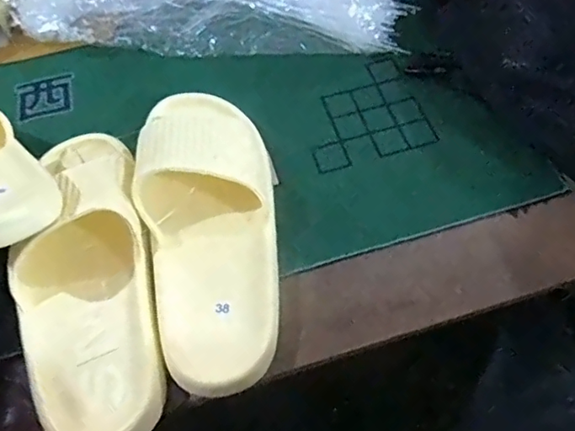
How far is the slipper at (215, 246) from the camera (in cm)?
42.2
